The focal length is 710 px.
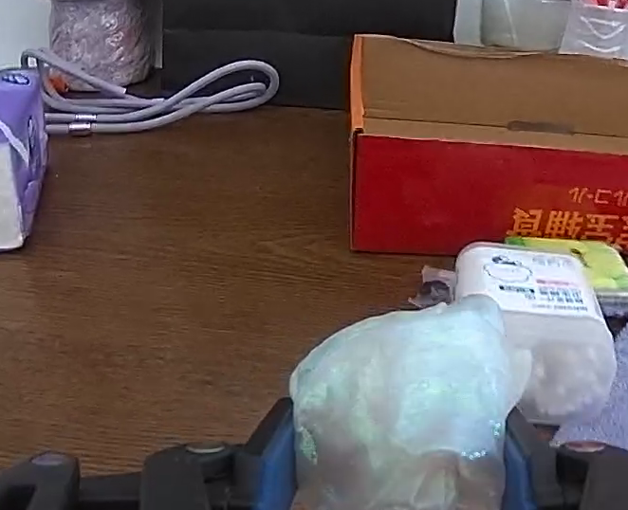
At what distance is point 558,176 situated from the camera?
36.1cm

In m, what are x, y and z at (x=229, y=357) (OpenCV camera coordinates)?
(-0.038, 0.046, 0.314)

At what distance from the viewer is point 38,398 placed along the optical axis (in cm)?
28.5

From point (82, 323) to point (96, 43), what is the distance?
14.82 inches

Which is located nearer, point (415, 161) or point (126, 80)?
point (415, 161)

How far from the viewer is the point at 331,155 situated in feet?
1.686

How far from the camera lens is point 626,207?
36.7cm

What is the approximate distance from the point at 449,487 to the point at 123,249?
30.1 centimetres

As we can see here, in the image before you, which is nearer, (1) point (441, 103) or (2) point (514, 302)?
(2) point (514, 302)

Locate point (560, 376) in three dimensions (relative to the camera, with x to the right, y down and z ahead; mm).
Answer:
(95, 48, 262)

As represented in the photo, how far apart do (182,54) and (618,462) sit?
573 millimetres

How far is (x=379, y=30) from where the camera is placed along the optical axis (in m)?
0.574

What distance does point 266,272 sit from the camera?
0.375 meters

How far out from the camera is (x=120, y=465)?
0.256 meters

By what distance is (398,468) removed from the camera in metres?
0.128

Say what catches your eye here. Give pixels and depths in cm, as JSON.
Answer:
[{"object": "white cotton-swab box", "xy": [544, 326], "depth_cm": 26.4}, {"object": "crumpled pale green plastic bag", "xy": [410, 421], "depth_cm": 13.1}, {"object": "open red cardboard box", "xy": [590, 195], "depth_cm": 36.6}]

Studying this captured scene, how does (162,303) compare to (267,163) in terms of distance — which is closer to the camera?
(162,303)

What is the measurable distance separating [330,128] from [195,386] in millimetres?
319
